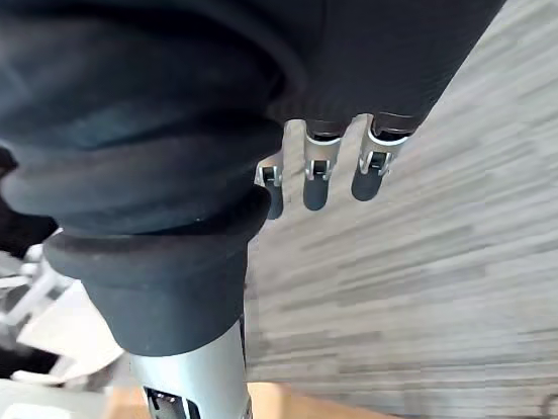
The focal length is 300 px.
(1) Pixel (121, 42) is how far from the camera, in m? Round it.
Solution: about 0.04 metres
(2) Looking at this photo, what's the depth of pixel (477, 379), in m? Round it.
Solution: about 0.53 metres
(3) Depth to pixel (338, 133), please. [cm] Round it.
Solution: about 13 centimetres
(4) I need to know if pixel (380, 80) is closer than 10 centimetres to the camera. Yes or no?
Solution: yes
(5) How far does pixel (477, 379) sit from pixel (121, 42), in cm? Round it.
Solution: about 70 centimetres
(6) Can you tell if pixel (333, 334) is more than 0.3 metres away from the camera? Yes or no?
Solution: yes
